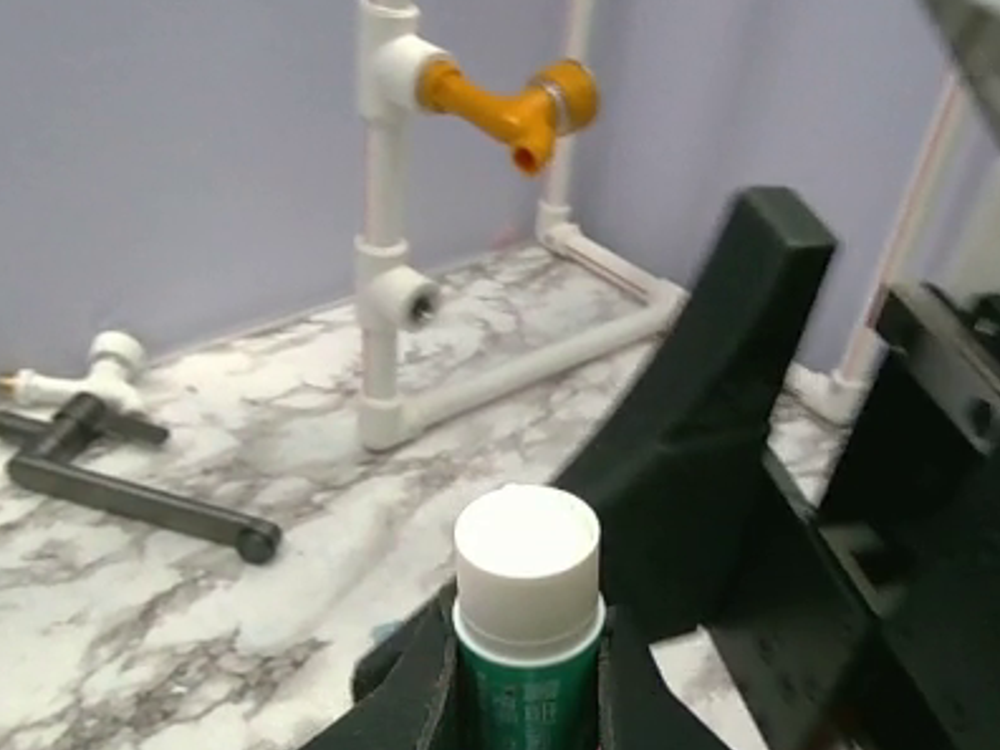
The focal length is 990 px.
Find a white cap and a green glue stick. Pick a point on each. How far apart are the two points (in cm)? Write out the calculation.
White cap: at (529, 539), depth: about 11.8 cm
Green glue stick: at (529, 614), depth: about 11.5 cm
Offset across the image: about 0.9 cm
Depth offset = 11.8 - 11.5 = 0.3 cm
Straight-line distance = sqrt(offset across the image^2 + depth offset^2) = sqrt(0.9^2 + 0.3^2) = 0.9 cm
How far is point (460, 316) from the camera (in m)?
0.937
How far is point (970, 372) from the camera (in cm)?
15.0
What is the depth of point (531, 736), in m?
0.125
